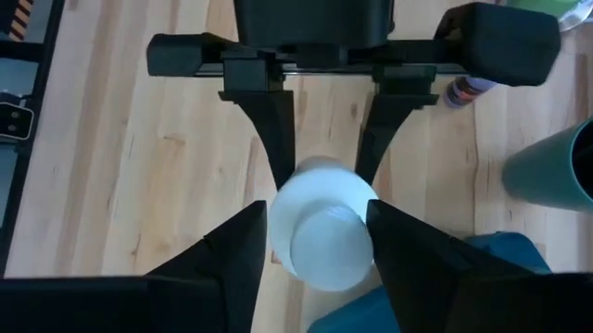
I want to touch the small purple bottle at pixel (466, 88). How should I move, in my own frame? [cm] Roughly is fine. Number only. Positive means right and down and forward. 17, -2, 23
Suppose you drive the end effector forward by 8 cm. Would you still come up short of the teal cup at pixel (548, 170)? yes
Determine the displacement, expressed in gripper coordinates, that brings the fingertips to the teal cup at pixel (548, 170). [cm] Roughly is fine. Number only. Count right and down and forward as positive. 21, 4, 14
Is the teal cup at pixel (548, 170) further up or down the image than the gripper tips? up
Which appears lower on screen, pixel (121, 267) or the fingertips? pixel (121, 267)
